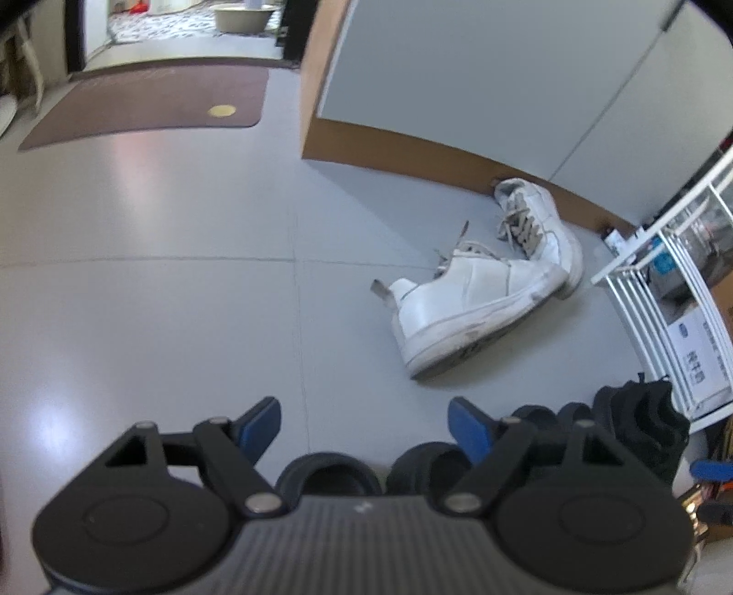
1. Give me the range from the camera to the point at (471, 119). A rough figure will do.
I'd say 0.46 meters.
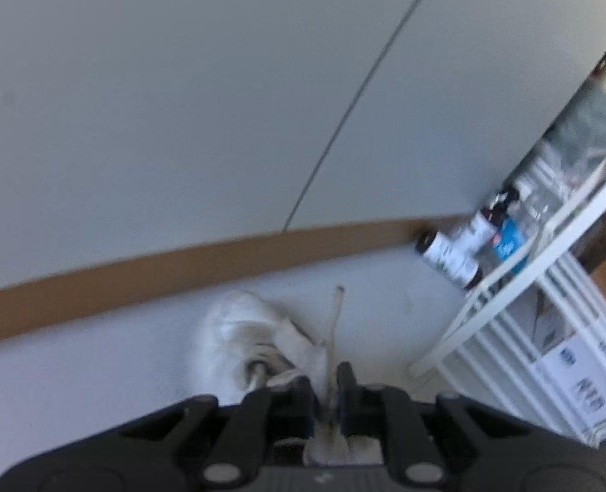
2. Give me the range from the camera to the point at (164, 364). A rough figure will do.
I'd say 0.29 meters.
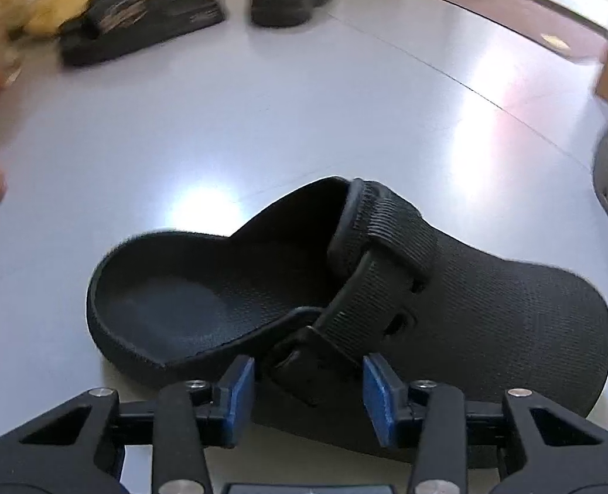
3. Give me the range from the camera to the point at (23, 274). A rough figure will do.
I'd say 0.28 meters.
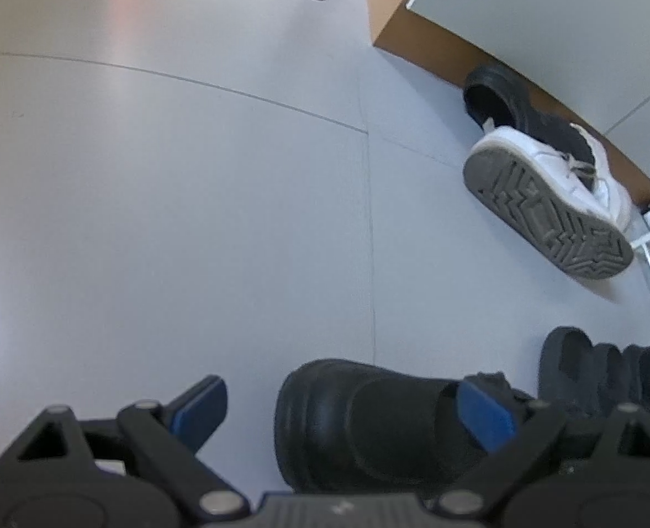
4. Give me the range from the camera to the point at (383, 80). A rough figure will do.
I'd say 0.55 meters.
